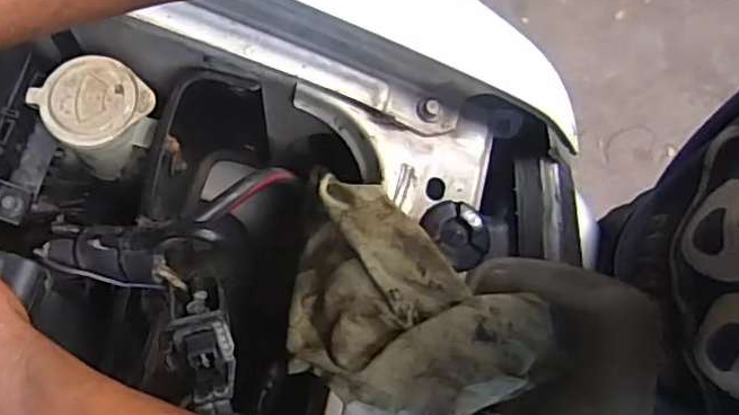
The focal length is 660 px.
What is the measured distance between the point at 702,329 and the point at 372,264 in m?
0.168

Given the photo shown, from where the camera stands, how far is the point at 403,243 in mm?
379

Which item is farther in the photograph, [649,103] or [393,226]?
[649,103]

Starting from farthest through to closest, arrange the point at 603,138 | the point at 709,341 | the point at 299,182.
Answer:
1. the point at 603,138
2. the point at 299,182
3. the point at 709,341

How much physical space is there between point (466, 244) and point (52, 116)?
0.836 ft

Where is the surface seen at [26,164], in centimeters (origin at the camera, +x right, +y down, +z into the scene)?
(-23.5, -3.0, 42.4)

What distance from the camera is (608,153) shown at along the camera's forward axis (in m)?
1.519

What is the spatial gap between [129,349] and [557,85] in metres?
0.359

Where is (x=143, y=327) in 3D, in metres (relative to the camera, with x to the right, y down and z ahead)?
(-0.164, 0.087, 0.458)

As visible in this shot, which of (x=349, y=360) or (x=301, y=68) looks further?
(x=301, y=68)

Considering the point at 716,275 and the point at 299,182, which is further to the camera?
the point at 299,182

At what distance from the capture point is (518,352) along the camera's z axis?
1.257 feet

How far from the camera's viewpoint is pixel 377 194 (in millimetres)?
390

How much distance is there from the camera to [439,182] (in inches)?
16.56

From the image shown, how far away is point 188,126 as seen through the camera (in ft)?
1.677

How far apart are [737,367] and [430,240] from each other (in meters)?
0.154

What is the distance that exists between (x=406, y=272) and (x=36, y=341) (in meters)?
0.200

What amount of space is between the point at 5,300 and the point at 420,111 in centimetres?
26.9

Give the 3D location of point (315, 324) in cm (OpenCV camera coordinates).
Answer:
(-3.3, 6.9, 38.6)

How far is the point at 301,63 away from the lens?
41.0cm

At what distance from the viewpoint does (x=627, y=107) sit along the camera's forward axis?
1599 millimetres

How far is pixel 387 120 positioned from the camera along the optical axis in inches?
16.45

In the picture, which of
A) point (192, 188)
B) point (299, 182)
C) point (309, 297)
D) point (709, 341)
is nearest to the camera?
point (709, 341)
